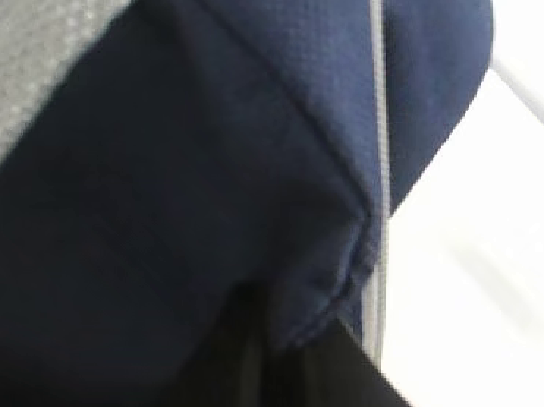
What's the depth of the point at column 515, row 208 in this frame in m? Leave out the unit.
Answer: 0.546
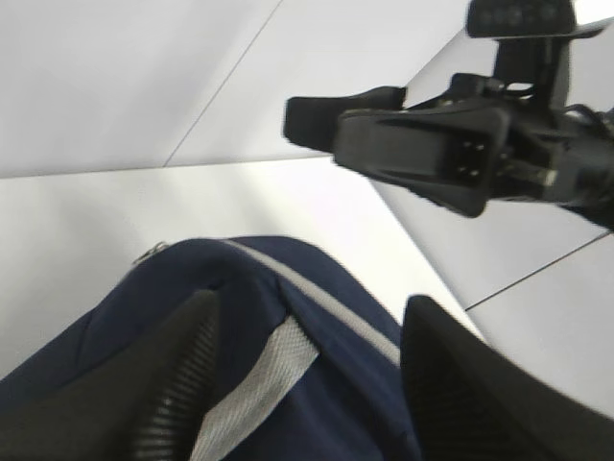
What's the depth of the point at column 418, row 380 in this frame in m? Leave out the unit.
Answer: 0.106
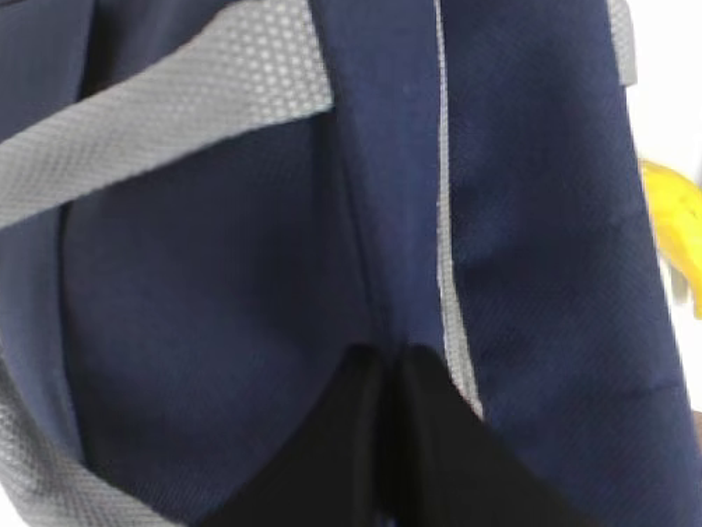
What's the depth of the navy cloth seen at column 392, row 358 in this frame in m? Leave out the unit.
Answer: 0.113
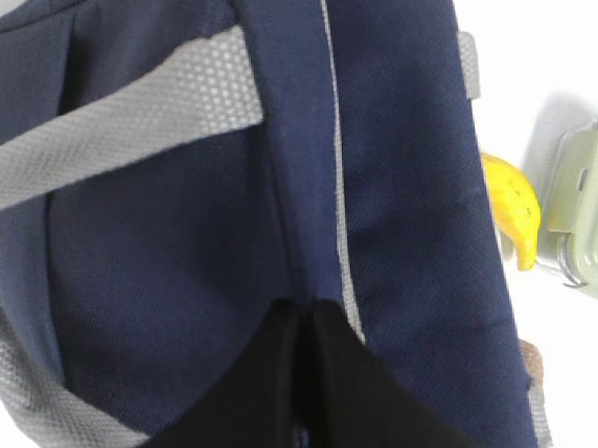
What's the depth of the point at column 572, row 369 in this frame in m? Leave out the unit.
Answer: 0.432
